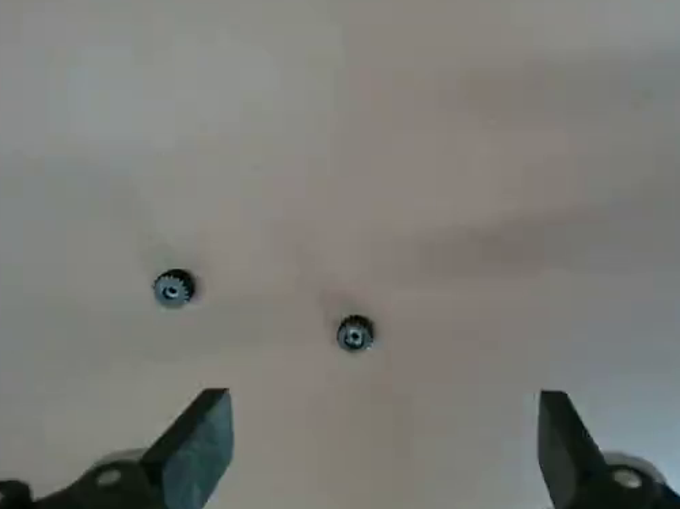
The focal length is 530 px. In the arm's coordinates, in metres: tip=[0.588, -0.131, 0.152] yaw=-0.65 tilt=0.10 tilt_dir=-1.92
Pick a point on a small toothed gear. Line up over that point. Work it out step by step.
Small toothed gear: pixel (177, 284)
Going straight down, the gripper lands at: (398, 253)
Offset right in the image: about -0.128 m
Offset up in the image: about -0.015 m
Image right, in the arm's axes = (cos(yaw), sin(yaw)) = (cos(-0.65), sin(-0.65)) = (0.796, -0.605)
Image up, in the arm's axes = (-sin(yaw), cos(yaw)) = (0.605, 0.796)
Move = offset right * image right + offset up * image up = -0.128 * (0.796, -0.605) + (-0.015) * (0.605, 0.796) = (-0.111, 0.065) m
New position = tip + move = (0.588, -0.131) + (-0.111, 0.065) = (0.477, -0.066) m
Length of the move = sqrt((-0.111)^2 + 0.065^2) = 0.129 m
Lined up already (within 0.02 m)? 0.129 >= 0.02, so no
